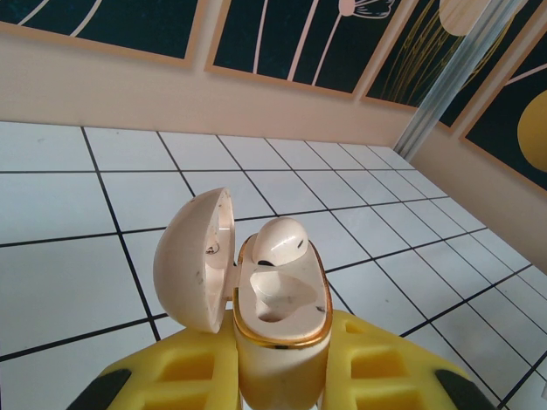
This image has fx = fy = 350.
(1) Estimate the camera's range to pixel 148,49. A rough figure will do.
Solution: 43 cm
(2) Tell me how far into the scene the glossy pale pink charging case at pixel 280,331 sits, measured from the camera. A rough figure will do.
Solution: 7 cm
(3) Tell me the distance from the viewpoint to pixel 446,23. A rough figure will do.
Solution: 68 cm
(4) What's the distance to pixel 55,254 from the camera position? A rough figure will do.
Solution: 29 cm
